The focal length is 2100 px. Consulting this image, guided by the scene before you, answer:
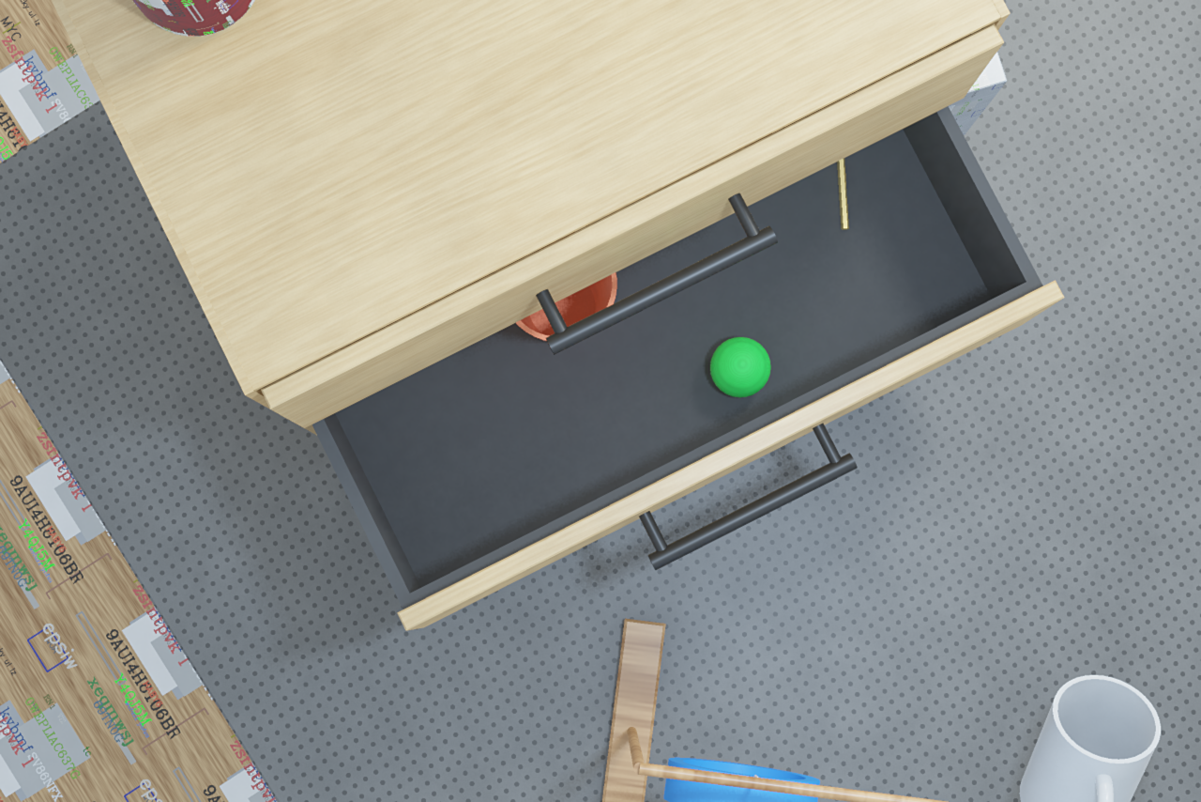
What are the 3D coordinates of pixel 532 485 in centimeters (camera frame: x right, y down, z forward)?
(-4.5, 5.6, 139.6)

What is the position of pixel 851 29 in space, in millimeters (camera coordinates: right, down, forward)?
(137, -202, 1142)

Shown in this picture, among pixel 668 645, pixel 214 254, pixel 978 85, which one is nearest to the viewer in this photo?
pixel 214 254

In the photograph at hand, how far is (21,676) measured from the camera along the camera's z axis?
246.7 centimetres

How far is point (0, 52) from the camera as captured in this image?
99.85 inches

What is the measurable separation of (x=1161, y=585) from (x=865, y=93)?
561mm

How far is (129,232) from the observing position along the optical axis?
1562 mm

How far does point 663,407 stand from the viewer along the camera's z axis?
1401mm

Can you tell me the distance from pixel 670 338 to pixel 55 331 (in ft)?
1.56

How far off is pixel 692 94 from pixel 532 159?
0.309 ft

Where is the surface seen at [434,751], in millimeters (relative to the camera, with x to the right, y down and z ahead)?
(-121, 255, 1527)

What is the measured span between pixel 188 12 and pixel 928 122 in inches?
19.49

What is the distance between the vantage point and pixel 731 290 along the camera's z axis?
140.8 centimetres

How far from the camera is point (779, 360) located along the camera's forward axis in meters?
1.40

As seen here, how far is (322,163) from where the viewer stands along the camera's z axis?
113.6cm

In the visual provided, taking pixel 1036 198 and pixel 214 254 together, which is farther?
pixel 1036 198

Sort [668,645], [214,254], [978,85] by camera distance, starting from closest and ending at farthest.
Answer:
[214,254] < [978,85] < [668,645]

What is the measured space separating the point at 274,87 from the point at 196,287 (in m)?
0.12

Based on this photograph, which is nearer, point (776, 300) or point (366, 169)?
point (366, 169)

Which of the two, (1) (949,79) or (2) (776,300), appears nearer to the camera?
(1) (949,79)

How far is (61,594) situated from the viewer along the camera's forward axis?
2476mm

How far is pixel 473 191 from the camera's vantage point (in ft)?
3.72

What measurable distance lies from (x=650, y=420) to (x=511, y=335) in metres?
0.11
